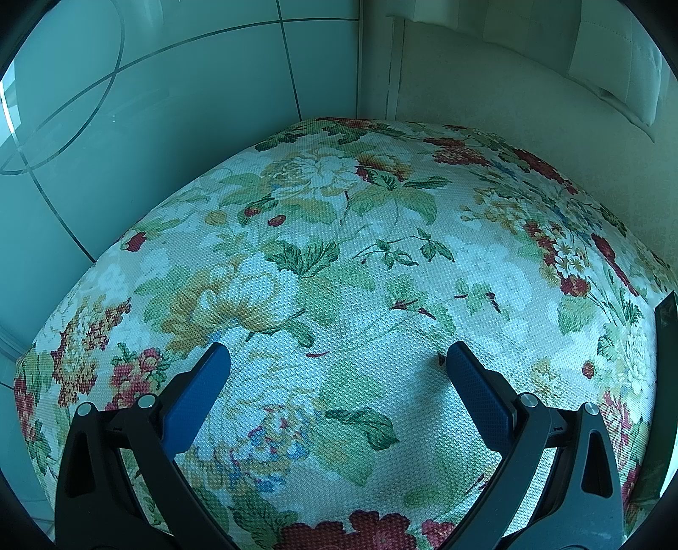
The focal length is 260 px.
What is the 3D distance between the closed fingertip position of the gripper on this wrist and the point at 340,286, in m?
0.032

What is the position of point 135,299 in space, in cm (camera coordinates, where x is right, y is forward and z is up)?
(-13.6, 13.5, -1.5)

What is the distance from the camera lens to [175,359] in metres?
0.115

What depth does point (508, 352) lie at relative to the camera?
0.117 meters

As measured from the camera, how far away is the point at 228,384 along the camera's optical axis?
10.9 centimetres

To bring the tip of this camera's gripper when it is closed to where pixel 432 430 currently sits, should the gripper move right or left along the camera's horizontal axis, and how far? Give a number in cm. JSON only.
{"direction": "right", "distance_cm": 4.2}

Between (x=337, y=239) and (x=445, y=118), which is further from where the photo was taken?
(x=445, y=118)

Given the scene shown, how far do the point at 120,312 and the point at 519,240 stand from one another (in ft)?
0.964

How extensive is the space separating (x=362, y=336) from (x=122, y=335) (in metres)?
0.148

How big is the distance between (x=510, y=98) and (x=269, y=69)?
0.406m

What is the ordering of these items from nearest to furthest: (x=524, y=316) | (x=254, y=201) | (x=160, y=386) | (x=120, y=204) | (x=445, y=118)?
1. (x=160, y=386)
2. (x=524, y=316)
3. (x=254, y=201)
4. (x=120, y=204)
5. (x=445, y=118)

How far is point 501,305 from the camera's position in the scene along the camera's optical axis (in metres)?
0.135

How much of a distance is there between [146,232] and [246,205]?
0.308 feet

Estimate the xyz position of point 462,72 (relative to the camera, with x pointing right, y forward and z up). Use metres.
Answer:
(0.227, 0.330, 0.376)

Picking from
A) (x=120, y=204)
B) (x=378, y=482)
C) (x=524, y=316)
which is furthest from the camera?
(x=120, y=204)

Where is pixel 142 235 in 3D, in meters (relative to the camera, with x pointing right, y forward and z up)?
(-0.166, 0.173, 0.035)

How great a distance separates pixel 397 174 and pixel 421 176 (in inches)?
0.87

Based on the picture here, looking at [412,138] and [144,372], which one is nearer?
[144,372]

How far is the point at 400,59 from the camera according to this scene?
1.239 ft

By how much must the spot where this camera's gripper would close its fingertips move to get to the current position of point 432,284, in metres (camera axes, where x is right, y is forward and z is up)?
(0.054, 0.014, 0.030)

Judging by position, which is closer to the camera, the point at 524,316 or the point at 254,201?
the point at 524,316

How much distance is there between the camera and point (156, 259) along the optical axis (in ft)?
0.514

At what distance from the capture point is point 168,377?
0.108 meters

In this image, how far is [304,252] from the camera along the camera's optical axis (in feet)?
0.523

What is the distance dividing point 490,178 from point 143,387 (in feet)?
1.082

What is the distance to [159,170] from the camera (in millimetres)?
247

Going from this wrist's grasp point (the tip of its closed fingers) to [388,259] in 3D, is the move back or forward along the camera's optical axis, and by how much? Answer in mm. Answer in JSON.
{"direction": "forward", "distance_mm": 25}
